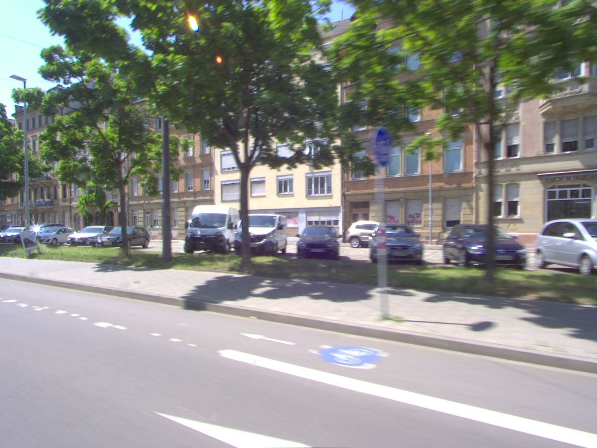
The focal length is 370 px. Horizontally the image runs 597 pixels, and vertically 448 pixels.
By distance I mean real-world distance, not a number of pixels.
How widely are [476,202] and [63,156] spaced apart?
22.2 m

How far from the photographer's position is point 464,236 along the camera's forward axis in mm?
11800

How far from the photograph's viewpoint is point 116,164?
16122 mm

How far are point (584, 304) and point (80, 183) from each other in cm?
1860

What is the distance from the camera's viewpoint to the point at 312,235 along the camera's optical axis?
17450 mm

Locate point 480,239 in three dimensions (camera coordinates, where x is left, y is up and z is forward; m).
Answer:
(-5.63, -0.47, 11.16)

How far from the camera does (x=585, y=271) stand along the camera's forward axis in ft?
31.5

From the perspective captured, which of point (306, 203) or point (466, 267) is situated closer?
point (466, 267)

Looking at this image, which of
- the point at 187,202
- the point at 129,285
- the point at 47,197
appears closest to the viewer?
the point at 129,285

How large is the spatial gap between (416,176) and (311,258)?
46.4 feet

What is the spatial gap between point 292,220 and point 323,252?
17.1 meters

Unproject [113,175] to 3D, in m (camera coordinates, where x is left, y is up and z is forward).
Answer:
(7.95, 1.99, 15.99)

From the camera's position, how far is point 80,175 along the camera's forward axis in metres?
17.1

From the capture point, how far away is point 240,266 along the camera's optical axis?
1158 centimetres

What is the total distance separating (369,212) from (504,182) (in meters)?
9.09

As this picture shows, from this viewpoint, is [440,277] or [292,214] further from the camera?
[292,214]

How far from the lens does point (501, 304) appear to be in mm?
6496

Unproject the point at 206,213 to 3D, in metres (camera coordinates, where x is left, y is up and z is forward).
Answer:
(4.72, 0.52, 18.89)

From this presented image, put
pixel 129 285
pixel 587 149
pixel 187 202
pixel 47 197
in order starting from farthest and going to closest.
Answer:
pixel 47 197
pixel 187 202
pixel 587 149
pixel 129 285

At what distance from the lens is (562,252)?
35.5 feet

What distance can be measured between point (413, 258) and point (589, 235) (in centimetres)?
484

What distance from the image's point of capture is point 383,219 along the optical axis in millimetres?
26611

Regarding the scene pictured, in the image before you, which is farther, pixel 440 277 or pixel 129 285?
pixel 129 285
